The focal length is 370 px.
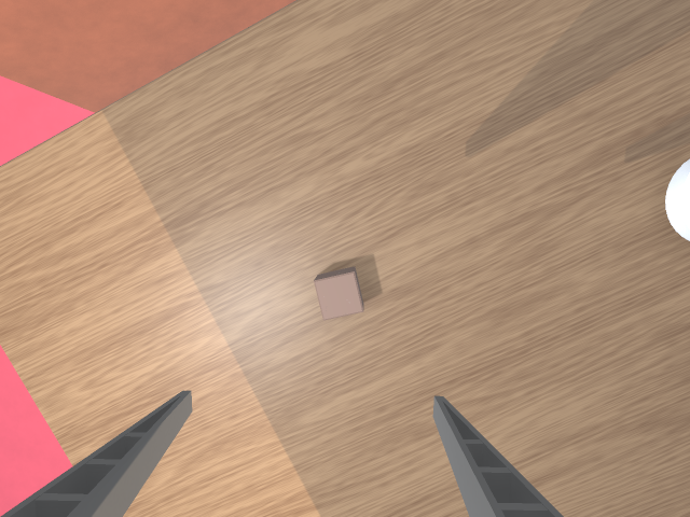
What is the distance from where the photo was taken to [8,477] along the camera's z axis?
4.211ft

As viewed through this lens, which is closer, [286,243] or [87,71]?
[286,243]

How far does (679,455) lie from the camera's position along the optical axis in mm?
381

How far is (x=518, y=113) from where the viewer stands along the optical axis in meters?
0.350

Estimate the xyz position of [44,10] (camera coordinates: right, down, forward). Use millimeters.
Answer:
(-421, -348, 521)

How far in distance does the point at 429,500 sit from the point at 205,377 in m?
0.272

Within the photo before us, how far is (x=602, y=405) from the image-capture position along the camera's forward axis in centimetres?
37.8

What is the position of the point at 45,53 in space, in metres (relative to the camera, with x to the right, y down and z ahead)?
(-0.476, -0.327, 0.593)

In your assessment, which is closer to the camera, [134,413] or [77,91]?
[134,413]

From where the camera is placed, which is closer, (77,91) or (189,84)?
(189,84)

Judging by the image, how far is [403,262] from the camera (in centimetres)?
37.0

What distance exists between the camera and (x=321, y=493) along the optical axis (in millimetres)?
401

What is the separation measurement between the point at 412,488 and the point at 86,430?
0.356 metres

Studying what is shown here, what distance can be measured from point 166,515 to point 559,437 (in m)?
0.430

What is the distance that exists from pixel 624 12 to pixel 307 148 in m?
0.312

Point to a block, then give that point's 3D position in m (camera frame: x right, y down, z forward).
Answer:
(339,293), at (-0.005, 0.032, 0.337)

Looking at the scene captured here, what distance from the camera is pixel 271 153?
0.363 metres

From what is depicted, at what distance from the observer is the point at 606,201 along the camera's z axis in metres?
0.356
